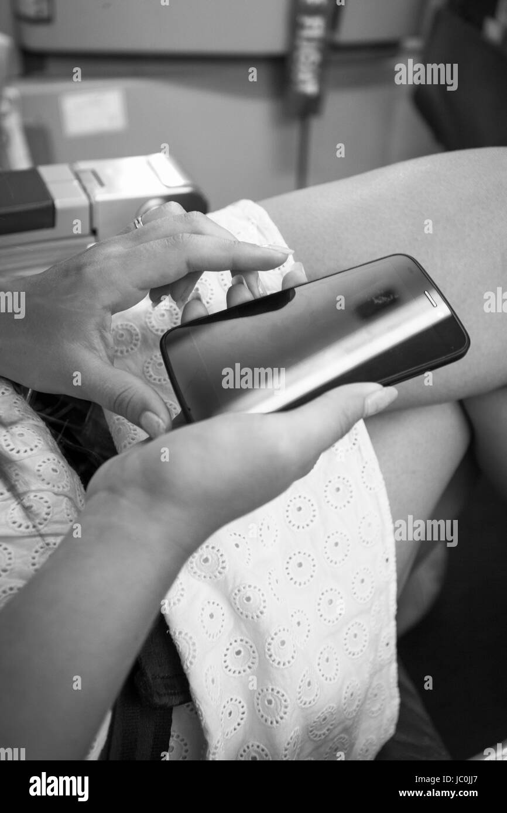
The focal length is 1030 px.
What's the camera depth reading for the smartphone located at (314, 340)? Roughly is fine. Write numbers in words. nineteen inches
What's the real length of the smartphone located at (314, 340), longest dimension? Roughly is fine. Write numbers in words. five inches
